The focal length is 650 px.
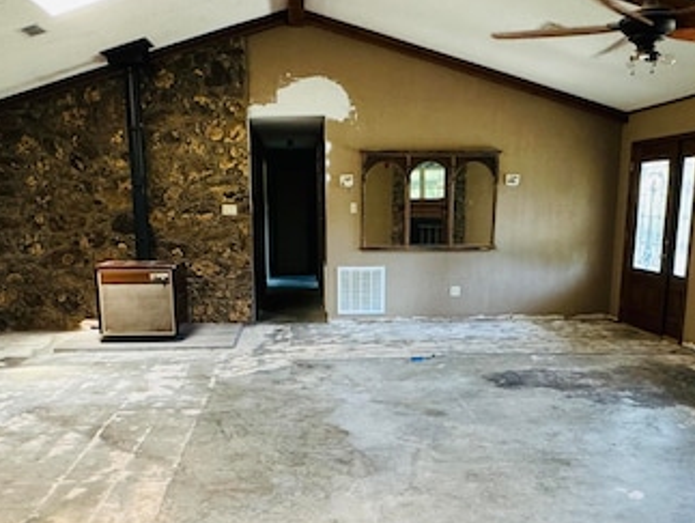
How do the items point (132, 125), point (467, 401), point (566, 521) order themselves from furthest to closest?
point (132, 125)
point (467, 401)
point (566, 521)

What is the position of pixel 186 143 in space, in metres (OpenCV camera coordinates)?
(-1.91, -1.35, 7.85)

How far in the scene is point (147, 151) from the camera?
779 cm

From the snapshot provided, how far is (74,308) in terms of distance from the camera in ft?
25.7

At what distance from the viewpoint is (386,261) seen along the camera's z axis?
818cm

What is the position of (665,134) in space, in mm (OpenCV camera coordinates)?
(3439, -1334, 7393)

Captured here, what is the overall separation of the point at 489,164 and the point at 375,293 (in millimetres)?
2095

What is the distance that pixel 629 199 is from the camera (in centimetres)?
810

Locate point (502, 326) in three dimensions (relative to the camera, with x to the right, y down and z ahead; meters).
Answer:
(1.84, 0.80, 7.82)

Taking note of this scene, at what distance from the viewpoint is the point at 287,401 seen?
16.3 feet

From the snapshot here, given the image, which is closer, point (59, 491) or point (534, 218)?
point (59, 491)

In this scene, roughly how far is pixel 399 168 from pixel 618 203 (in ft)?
9.06

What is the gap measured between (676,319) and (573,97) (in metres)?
2.89

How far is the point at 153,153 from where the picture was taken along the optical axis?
25.6 ft

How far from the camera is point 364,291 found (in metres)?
8.18

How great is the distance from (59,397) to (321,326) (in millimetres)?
3467

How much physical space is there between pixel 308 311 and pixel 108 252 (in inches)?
106

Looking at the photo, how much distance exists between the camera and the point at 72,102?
7.68 meters

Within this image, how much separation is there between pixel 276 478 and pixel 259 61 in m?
5.66

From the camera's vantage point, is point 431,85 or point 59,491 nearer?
point 59,491

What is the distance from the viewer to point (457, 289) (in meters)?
8.27

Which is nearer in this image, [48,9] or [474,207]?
[48,9]

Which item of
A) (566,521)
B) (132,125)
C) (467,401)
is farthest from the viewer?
(132,125)
